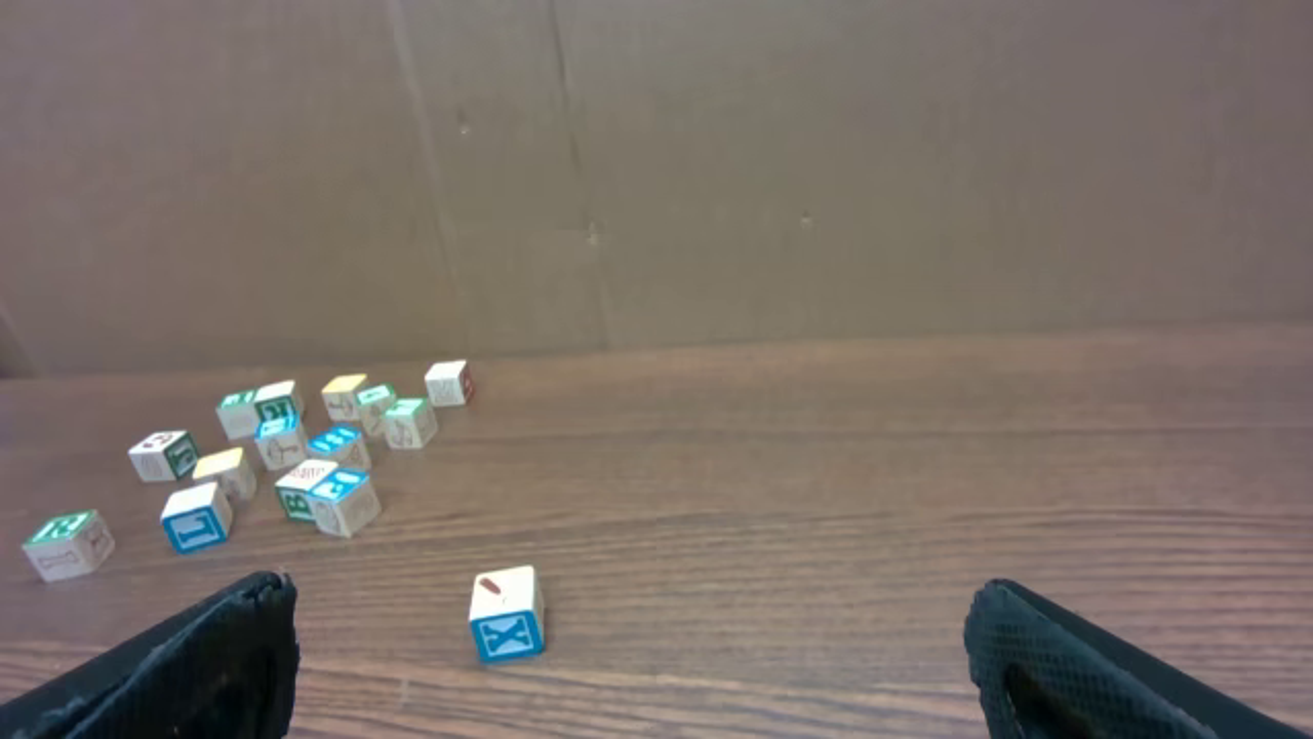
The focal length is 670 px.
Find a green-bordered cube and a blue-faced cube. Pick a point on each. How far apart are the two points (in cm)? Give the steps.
Green-bordered cube: at (407, 419), depth ≈ 51.6 cm
Blue-faced cube: at (197, 510), depth ≈ 43.1 cm
Difference across the image ≈ 11.9 cm
Depth difference = 51.6 - 43.1 = 8.5 cm
Total distance = sqrt(difference across the image^2 + depth difference^2) = sqrt(11.9^2 + 8.5^2) = 14.6 cm
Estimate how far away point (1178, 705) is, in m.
0.06
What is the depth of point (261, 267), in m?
0.70
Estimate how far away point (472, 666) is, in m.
0.32
